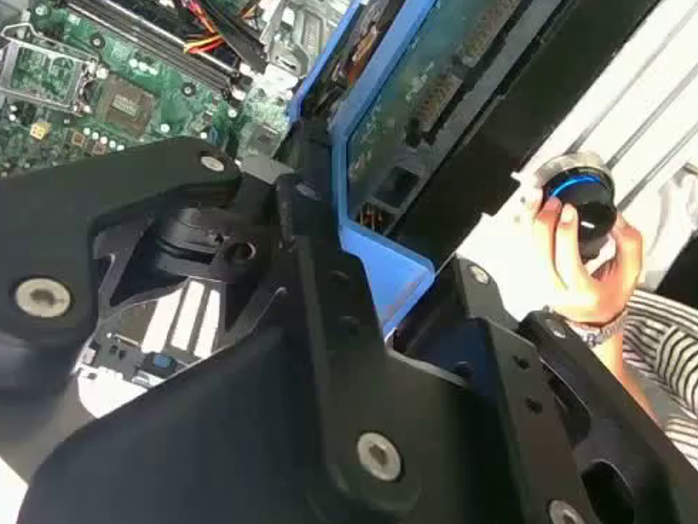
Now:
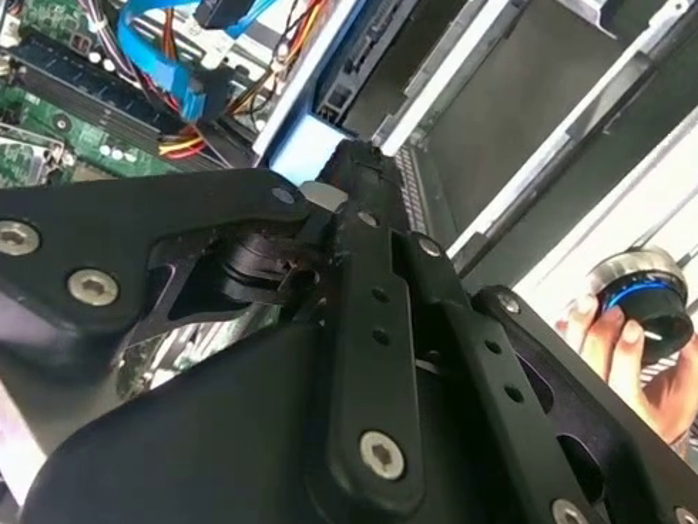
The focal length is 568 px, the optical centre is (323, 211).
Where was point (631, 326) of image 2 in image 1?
[567, 209]
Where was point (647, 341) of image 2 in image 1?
[584, 226]
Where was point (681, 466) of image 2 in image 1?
on the gripper
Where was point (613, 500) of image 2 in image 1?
on the gripper
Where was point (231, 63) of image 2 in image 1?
out of view
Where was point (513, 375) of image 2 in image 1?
on the gripper
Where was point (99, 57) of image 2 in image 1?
out of view
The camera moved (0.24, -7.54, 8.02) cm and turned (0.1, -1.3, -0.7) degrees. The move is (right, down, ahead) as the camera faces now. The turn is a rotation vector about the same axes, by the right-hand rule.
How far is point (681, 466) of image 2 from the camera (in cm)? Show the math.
Match in image 1: it moves with the camera, so can't triangulate
Depth ≈ 8.9 cm
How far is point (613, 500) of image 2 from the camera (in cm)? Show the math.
Match in image 1: it moves with the camera, so can't triangulate
Depth ≈ 8.8 cm
